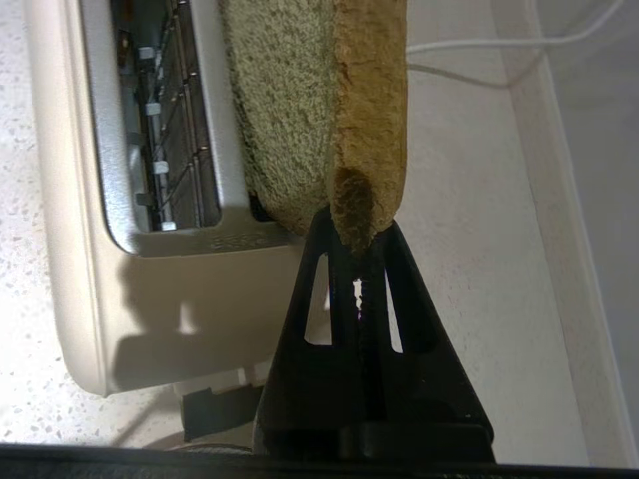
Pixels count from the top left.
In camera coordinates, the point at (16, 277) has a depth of 26 centimeters.
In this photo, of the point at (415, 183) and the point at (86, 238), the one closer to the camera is the point at (86, 238).
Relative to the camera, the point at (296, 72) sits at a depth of 13 centimeters.
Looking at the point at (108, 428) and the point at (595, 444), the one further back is the point at (595, 444).
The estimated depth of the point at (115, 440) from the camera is 27 centimeters.
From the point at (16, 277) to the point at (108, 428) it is 11 centimeters.
